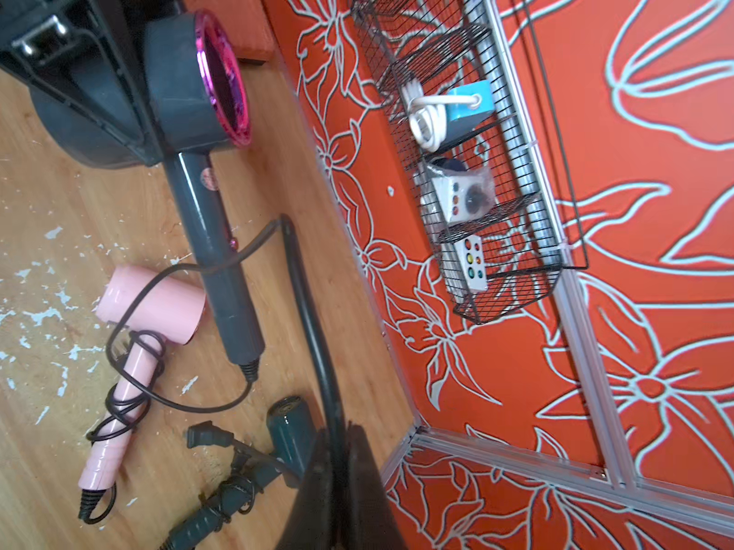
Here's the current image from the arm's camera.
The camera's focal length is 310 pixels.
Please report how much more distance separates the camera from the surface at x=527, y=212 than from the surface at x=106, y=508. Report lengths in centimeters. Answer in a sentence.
Depth-wise, the surface at x=527, y=212 exceeds the surface at x=106, y=508 by 16.2 centimetres.
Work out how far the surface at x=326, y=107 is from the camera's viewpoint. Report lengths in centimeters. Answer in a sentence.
From where the picture was taken, the surface at x=326, y=107 is about 66.3 centimetres away.
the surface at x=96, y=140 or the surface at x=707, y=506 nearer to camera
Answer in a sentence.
Measured from the camera, the closer of the surface at x=96, y=140 and the surface at x=707, y=506 is the surface at x=96, y=140.
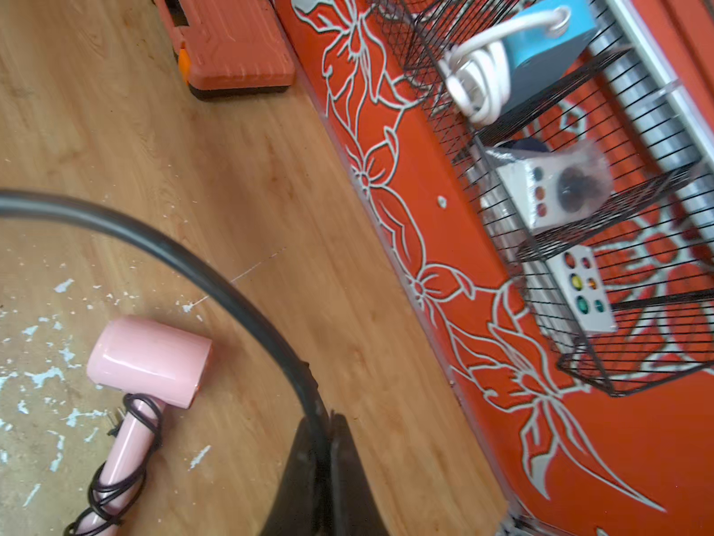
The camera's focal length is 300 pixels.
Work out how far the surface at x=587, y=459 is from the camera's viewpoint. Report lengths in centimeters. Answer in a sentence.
From where the picture was taken, the surface at x=587, y=459 is about 49.5 centimetres away.
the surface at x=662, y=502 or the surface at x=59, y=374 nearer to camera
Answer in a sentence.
Measured from the camera, the closer of the surface at x=662, y=502 and the surface at x=59, y=374 is the surface at x=59, y=374.
